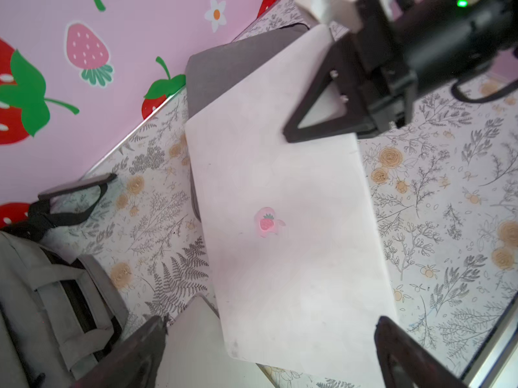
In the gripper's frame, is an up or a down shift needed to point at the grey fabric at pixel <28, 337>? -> down
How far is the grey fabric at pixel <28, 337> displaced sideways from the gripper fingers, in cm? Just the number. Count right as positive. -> -34.4
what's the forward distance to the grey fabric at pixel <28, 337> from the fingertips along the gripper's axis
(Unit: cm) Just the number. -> 12.4
